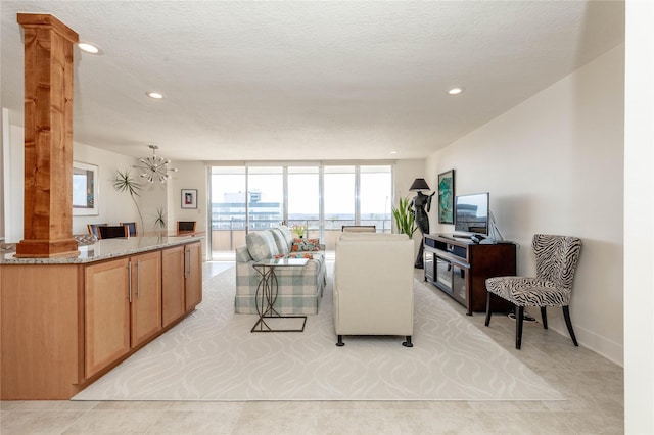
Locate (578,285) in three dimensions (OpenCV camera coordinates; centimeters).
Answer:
(226, 61, 266)

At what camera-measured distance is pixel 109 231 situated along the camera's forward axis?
17.9 ft

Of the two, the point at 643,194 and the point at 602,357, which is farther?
the point at 602,357

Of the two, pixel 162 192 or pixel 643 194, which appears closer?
pixel 643 194

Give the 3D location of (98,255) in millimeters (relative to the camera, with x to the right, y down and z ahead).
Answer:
(-1520, 255, 1976)

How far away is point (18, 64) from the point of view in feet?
8.35

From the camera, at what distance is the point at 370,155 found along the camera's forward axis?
6.55 metres

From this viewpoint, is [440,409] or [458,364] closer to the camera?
[440,409]

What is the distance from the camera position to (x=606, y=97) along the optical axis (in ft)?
7.82

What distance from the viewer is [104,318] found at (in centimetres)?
204

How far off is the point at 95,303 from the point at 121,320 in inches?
12.1

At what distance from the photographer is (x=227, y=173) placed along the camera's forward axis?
296 inches

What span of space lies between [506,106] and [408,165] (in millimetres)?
3653

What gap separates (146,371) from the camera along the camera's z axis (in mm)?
2182

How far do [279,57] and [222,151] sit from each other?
4.06 meters

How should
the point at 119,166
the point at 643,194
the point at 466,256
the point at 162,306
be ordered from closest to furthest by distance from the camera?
the point at 643,194 → the point at 162,306 → the point at 466,256 → the point at 119,166

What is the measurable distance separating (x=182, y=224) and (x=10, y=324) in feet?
18.0

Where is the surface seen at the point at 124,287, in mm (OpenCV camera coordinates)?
(-1520, 524, 2225)

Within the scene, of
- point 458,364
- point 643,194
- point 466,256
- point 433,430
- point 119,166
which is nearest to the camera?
point 643,194

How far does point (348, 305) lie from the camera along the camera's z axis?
8.51 feet

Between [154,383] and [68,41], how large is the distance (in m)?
2.45

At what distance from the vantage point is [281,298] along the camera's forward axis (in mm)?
3436

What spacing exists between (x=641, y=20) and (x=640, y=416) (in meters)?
1.20
